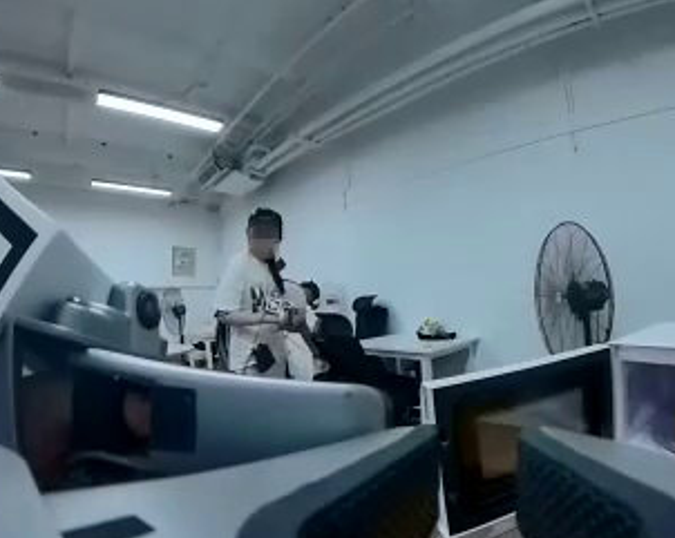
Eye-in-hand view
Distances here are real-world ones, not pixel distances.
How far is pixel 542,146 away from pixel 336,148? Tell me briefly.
Somewhere around 2.49 m.
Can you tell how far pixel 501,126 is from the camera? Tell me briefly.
Roughly 2.16 m.
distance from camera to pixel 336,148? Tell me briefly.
That's 3.89 m.
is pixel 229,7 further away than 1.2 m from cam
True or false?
true
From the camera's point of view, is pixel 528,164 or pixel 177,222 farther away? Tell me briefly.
It's pixel 177,222.
